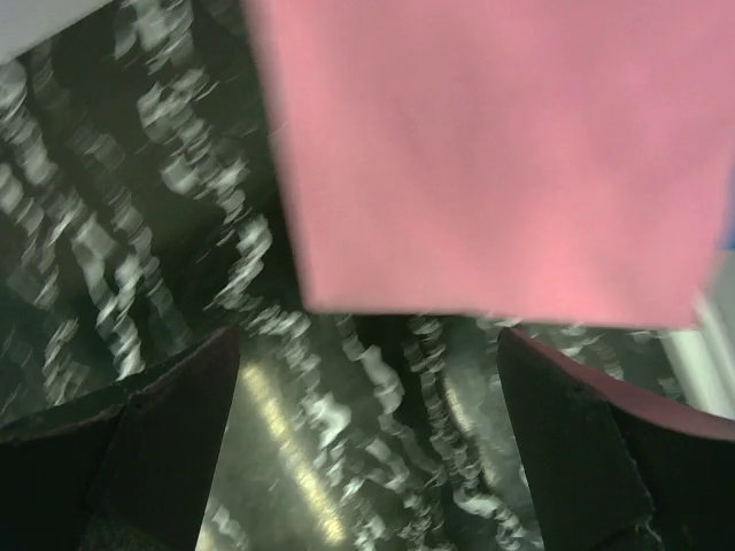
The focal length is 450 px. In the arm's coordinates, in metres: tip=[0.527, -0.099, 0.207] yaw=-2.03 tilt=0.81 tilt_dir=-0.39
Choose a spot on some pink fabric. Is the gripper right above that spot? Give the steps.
Pink fabric: pixel (503, 157)
Going straight down, the gripper lands at: (384, 299)
Error right in the picture ≈ 0.062 m
Error up in the picture ≈ 0.075 m
Picture right, in the arm's axes = (cos(yaw), sin(yaw)) = (cos(-2.03), sin(-2.03)) = (-0.443, -0.896)
Picture up, in the arm's axes = (-sin(yaw), cos(yaw)) = (0.896, -0.443)
Move = error right × picture right + error up × picture up = 0.062 × (-0.443, -0.896) + 0.075 × (0.896, -0.443) = (0.040, -0.089) m
Target = tip + move = (0.527, -0.099) + (0.040, -0.089) = (0.567, -0.188) m
Distance to move = √(0.040² + (-0.089)²) = 0.098 m
Lined up (within 0.02 m)? 0.098 ≥ 0.02, so no
